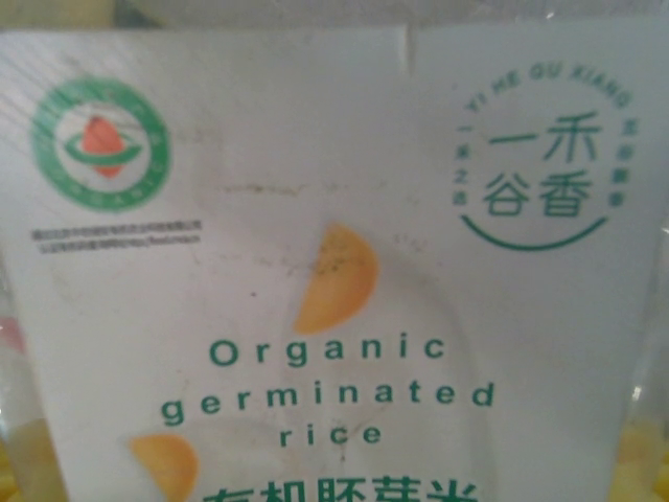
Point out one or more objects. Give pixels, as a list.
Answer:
- white label (335, 261)

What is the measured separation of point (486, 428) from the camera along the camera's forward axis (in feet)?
0.295
